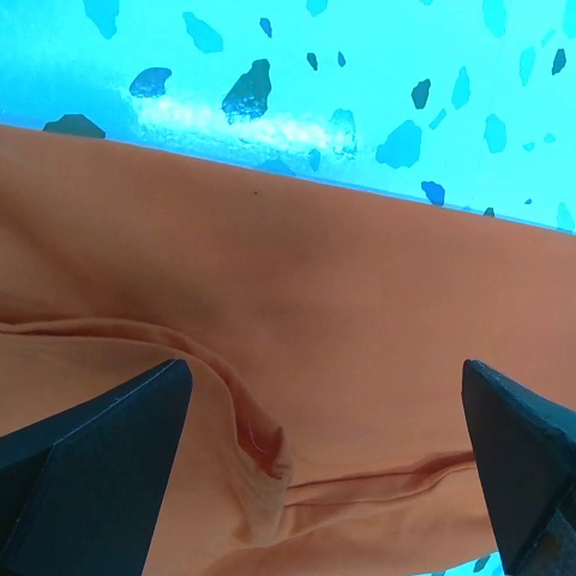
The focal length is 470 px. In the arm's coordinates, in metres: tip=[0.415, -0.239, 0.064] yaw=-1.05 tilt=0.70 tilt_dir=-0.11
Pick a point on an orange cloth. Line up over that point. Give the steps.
Orange cloth: pixel (324, 311)
Where the gripper would land: (272, 318)
Gap right in the picture ≈ 0.024 m
Gap up in the picture ≈ 0.000 m
Picture right, in the arm's axes = (cos(yaw), sin(yaw)) = (cos(-1.05), sin(-1.05)) = (0.498, -0.867)
Picture up, in the arm's axes = (-sin(yaw), cos(yaw)) = (0.867, 0.498)
Move = gap right × picture right + gap up × picture up = 0.024 × (0.498, -0.867) + 0.000 × (0.867, 0.498) = (0.012, -0.021) m
New position = tip + move = (0.415, -0.239) + (0.012, -0.021) = (0.427, -0.260) m
Distance to move = √(0.012² + (-0.021)²) = 0.024 m
Lined up already (within 0.02 m)? 0.024 ≥ 0.02, so no
